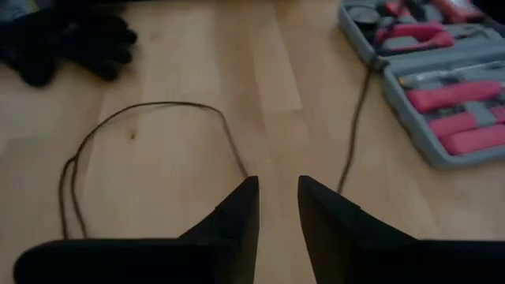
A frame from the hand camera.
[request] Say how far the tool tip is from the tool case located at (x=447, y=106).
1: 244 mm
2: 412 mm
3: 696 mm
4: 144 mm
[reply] 1
